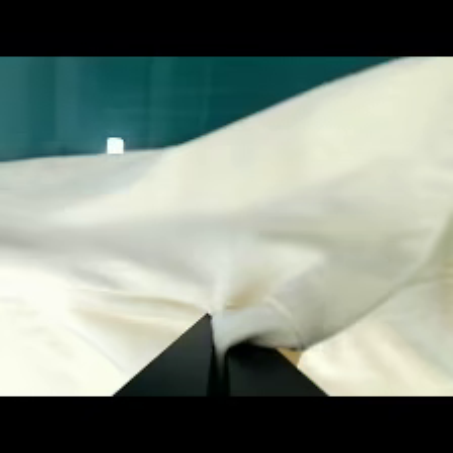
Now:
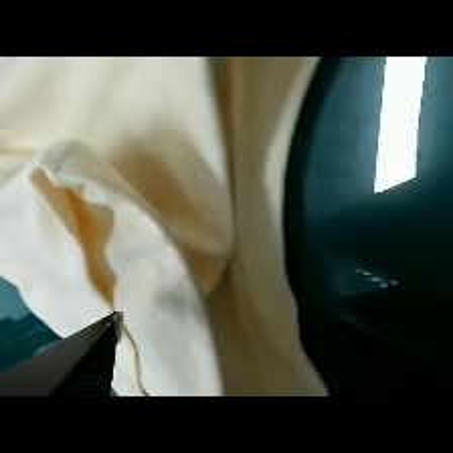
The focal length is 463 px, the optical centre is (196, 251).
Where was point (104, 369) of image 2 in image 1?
on the gripper
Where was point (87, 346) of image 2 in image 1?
on the gripper
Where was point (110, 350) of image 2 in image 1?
on the gripper
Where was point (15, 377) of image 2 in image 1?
on the gripper
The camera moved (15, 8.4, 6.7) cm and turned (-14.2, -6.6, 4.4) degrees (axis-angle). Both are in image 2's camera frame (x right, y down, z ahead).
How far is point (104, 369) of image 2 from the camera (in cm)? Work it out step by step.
Match in image 1: it moves with the camera, so can't triangulate
Estimated depth ≈ 14.7 cm
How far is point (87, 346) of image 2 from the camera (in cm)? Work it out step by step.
Match in image 1: it moves with the camera, so can't triangulate
Estimated depth ≈ 12.9 cm
